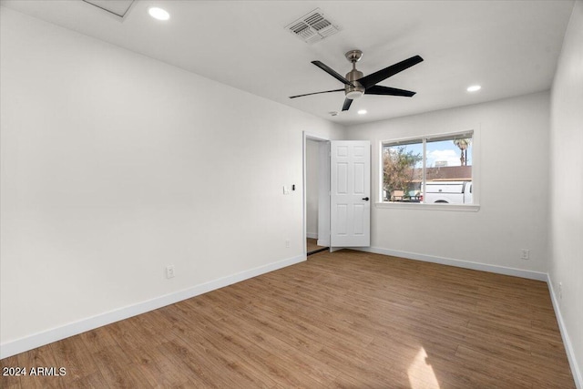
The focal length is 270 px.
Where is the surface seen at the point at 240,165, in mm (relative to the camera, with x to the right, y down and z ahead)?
(-693, -400, 3666)

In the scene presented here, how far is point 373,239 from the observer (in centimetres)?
527

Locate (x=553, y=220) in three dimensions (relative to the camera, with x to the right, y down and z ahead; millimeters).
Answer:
(2972, 289, 3035)

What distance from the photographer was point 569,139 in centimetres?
212

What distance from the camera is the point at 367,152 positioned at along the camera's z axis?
522 cm

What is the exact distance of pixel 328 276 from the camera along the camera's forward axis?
3.86m

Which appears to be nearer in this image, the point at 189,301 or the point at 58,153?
the point at 58,153

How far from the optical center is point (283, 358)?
200 cm

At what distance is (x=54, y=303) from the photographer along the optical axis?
2.22 metres

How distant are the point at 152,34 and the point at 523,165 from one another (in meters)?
4.87

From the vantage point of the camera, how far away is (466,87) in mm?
3494

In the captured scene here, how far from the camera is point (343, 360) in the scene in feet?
6.48

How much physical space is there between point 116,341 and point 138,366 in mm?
473

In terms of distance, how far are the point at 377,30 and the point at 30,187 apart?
3.10 meters

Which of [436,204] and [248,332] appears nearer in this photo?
[248,332]

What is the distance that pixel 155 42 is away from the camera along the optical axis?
2488 mm

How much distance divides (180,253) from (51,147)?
1.53 metres

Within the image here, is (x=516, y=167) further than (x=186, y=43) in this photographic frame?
Yes

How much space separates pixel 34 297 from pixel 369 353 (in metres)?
2.68

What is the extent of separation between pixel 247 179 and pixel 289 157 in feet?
3.16

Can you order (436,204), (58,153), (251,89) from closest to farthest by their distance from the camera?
1. (58,153)
2. (251,89)
3. (436,204)

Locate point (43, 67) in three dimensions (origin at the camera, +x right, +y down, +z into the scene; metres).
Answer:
(-2.02, -1.03, 2.17)

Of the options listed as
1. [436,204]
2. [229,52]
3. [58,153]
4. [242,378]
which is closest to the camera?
[242,378]
